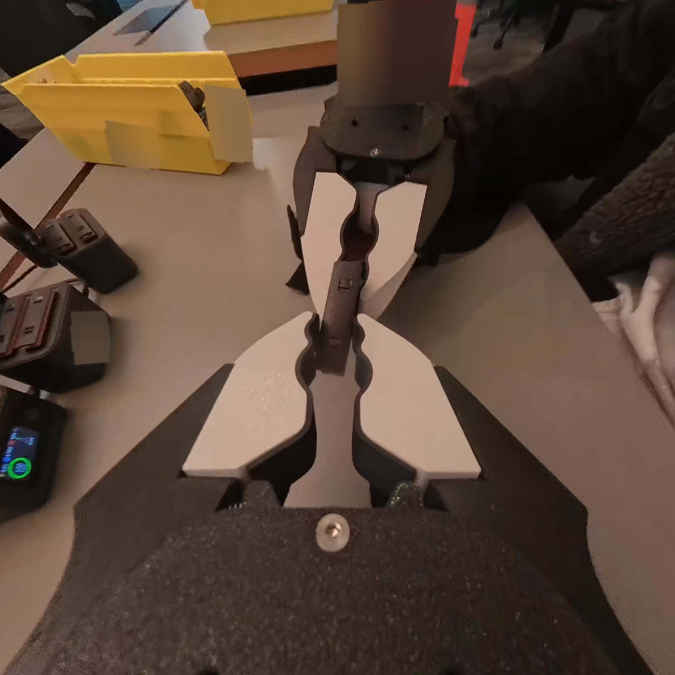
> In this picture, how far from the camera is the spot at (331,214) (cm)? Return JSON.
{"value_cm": 16.3}
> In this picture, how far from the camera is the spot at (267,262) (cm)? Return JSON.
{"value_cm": 29.9}
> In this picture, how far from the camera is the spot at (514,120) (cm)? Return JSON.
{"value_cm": 24.9}
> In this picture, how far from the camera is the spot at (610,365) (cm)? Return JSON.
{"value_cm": 20.8}
